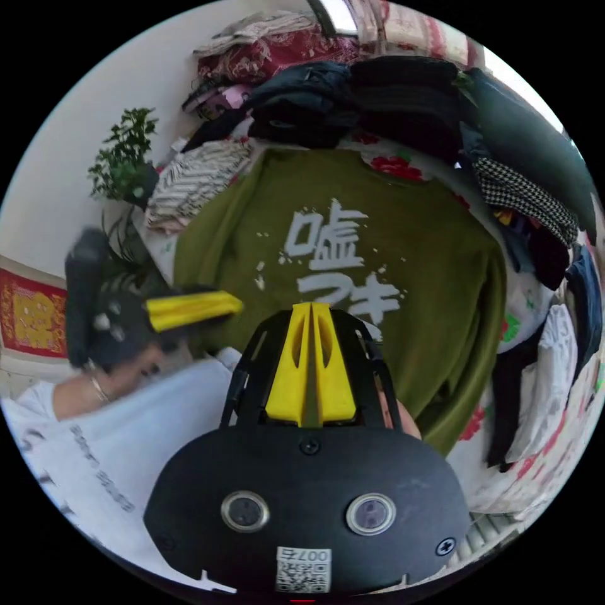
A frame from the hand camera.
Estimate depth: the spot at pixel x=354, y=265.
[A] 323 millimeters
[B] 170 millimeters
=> [A]
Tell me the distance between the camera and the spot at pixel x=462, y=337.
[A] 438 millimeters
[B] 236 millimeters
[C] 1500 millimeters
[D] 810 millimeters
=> [B]
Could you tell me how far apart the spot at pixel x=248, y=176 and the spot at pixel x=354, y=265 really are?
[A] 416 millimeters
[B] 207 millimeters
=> [A]
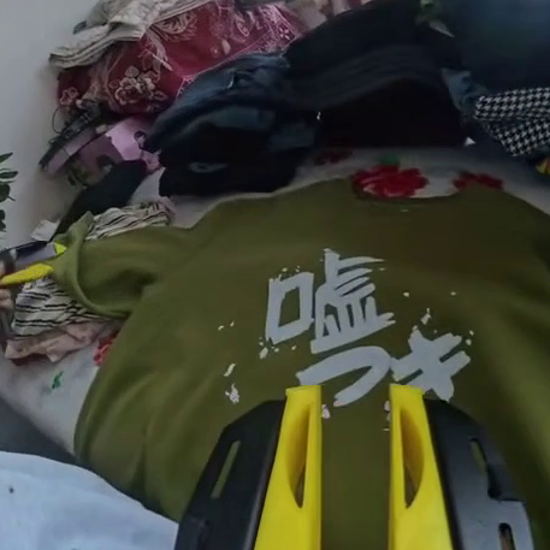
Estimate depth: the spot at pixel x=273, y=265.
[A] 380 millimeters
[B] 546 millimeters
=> [B]
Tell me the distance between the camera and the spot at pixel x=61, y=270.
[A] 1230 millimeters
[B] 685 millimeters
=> [B]
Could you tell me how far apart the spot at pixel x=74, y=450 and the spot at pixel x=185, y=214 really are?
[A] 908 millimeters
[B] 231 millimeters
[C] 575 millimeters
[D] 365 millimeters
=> [C]
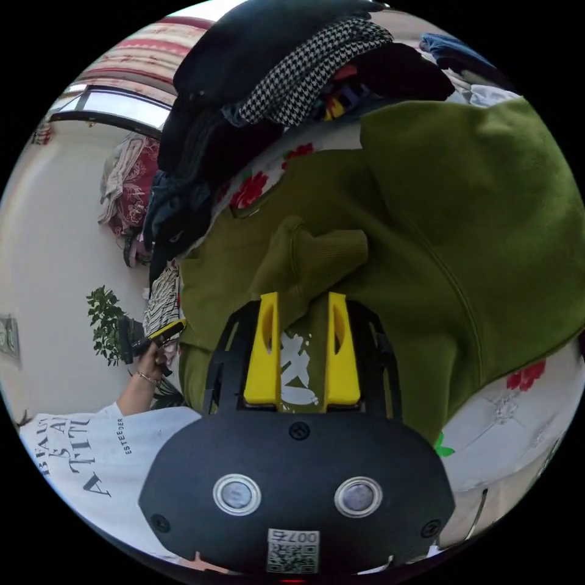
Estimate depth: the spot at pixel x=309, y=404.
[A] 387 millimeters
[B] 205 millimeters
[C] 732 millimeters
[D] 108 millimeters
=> [B]
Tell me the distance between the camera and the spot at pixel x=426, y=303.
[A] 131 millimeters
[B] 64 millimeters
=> [A]
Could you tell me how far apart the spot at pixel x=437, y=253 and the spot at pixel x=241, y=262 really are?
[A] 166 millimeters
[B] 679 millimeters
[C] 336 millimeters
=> [C]
